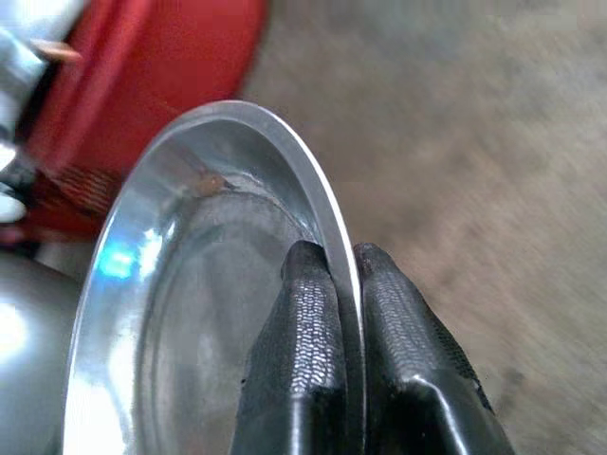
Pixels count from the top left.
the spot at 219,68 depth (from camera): 28.4 cm
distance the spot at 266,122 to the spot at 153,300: 13.2 cm
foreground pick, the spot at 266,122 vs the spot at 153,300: The spot at 266,122
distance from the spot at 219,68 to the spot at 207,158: 15.1 cm
